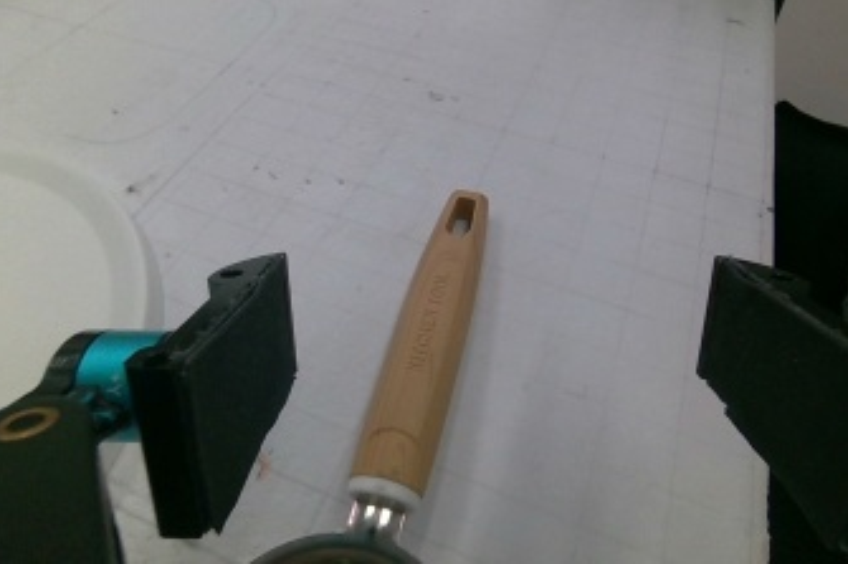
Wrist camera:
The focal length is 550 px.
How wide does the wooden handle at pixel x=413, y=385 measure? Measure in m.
0.021 metres
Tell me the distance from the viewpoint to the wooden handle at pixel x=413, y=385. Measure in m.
0.158 metres
